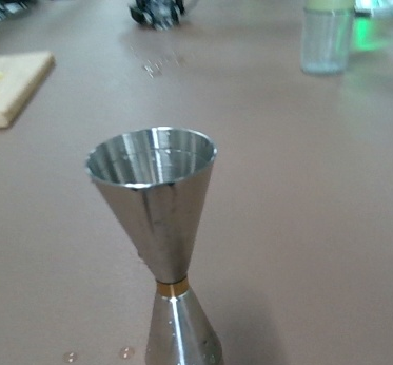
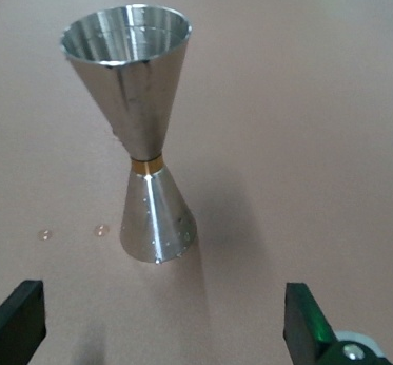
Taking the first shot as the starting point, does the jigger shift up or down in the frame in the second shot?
up
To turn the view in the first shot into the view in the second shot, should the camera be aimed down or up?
down
